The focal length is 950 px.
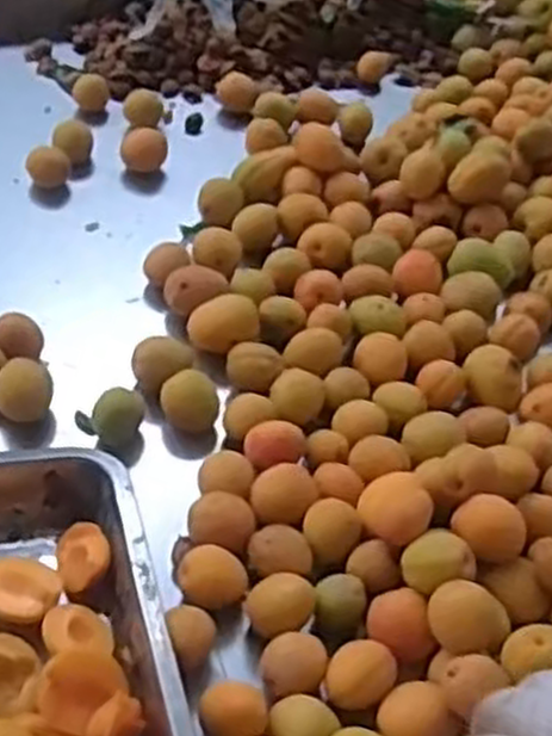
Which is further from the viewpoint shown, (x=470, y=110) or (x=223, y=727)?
(x=470, y=110)

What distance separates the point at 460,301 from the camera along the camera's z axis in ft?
2.484

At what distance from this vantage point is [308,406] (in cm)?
65.9

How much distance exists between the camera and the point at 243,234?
2.607 ft

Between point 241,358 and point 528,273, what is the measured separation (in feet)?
0.839

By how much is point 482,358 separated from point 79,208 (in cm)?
37.5

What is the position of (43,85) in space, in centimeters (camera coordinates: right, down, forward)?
(-22.9, -27.5, 95.2)

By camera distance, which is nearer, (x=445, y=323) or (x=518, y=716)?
(x=518, y=716)

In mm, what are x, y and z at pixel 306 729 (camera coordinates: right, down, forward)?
(16, 186, 475)

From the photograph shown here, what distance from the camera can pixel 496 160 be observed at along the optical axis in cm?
81.3

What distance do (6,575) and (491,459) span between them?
0.972 ft

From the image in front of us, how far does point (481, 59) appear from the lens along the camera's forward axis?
101.1 cm

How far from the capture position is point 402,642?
1.712ft

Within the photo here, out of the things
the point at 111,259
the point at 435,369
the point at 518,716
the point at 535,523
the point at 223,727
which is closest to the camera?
the point at 518,716

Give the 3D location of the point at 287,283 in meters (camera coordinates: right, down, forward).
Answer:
(0.009, -0.064, 0.747)

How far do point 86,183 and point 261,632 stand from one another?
0.483 metres

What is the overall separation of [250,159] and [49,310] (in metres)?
0.229

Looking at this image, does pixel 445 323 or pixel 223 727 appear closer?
pixel 223 727

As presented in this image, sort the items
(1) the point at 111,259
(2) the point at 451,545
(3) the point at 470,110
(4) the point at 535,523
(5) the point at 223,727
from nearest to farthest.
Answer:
(5) the point at 223,727 < (2) the point at 451,545 < (4) the point at 535,523 < (1) the point at 111,259 < (3) the point at 470,110

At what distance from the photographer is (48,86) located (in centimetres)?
95.0

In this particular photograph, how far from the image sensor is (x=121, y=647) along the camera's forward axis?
1.684ft

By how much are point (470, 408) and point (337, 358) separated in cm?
9.8

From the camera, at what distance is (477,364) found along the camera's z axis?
2.242 ft
